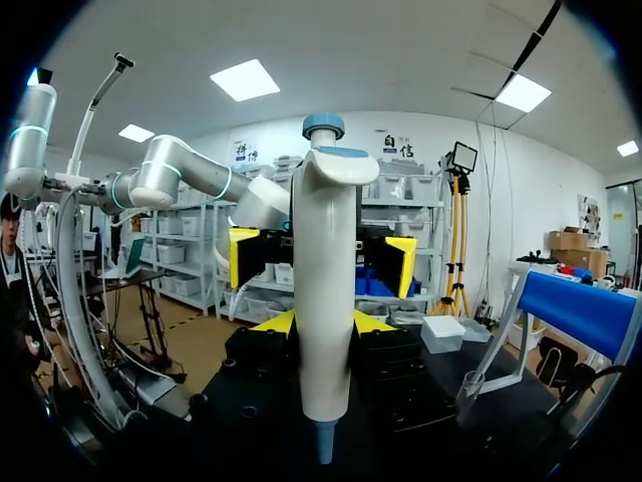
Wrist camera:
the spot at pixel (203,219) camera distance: 2.15 metres.
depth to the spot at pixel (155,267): 2.44 metres.
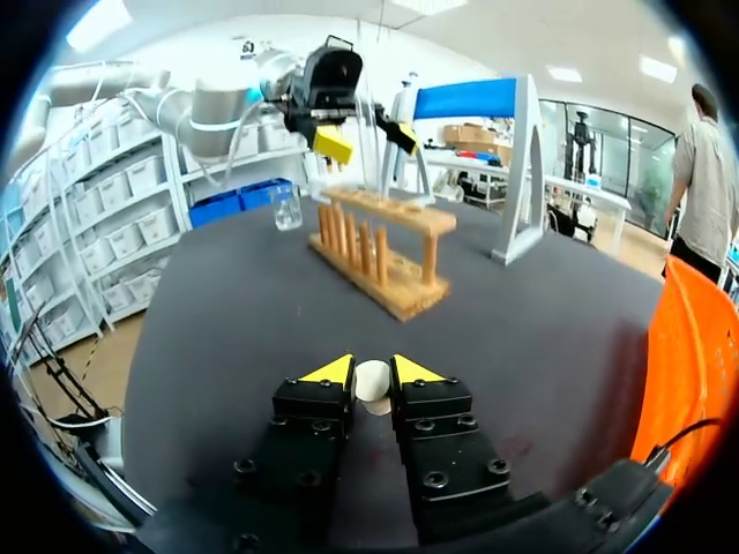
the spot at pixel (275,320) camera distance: 0.23 metres.
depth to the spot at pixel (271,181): 2.04 metres.
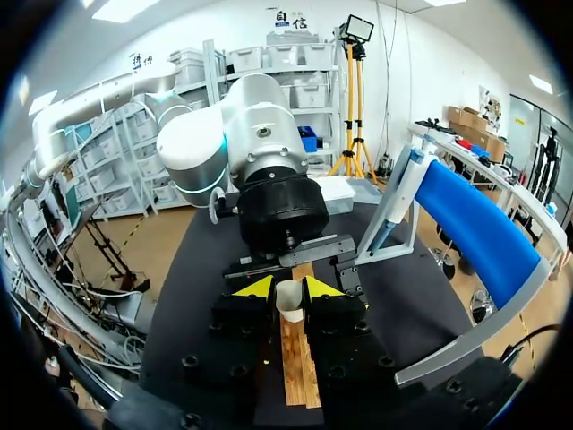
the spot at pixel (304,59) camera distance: 1.34 metres.
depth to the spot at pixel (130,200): 2.10 metres.
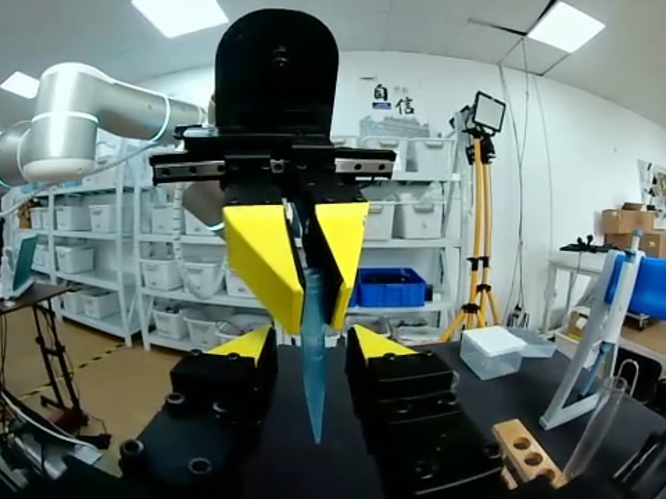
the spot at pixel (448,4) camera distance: 1.44 metres.
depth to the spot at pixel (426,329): 1.99 metres.
